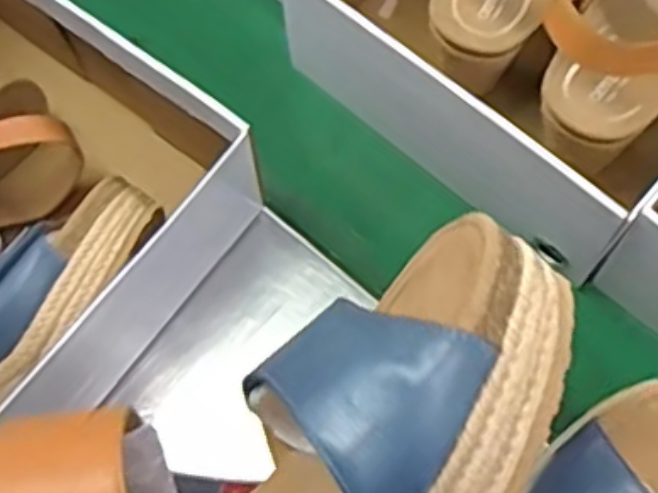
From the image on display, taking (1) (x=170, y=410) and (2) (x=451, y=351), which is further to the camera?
(1) (x=170, y=410)

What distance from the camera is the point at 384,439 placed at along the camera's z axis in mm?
253

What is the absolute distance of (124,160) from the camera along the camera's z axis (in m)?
0.616

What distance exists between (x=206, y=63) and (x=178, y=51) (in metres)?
0.021

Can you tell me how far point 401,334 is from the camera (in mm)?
263

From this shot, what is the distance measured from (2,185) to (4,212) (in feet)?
0.097

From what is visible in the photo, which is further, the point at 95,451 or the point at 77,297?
the point at 77,297

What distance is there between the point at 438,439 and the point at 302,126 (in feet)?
1.277

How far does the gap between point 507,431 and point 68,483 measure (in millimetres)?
120

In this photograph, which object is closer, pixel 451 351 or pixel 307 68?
pixel 451 351

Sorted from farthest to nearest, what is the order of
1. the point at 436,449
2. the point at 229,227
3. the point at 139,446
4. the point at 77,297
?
the point at 229,227 > the point at 77,297 > the point at 139,446 > the point at 436,449

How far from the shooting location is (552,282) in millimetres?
271

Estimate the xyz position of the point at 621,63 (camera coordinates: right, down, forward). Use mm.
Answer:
(147, -93, 485)

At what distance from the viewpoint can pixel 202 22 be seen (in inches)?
25.02

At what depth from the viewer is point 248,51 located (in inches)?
24.82

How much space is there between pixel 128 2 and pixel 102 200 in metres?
0.210

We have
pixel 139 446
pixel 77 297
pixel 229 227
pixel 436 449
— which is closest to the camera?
pixel 436 449

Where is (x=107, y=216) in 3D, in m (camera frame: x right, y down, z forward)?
(-0.115, -0.016, 0.483)

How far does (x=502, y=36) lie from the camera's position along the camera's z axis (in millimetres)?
534

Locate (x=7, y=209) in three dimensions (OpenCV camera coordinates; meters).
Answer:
(-0.191, -0.022, 0.551)

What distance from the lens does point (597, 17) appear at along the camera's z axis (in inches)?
21.06

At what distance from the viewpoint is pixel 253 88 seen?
2.057 ft

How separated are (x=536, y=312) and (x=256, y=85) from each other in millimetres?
399
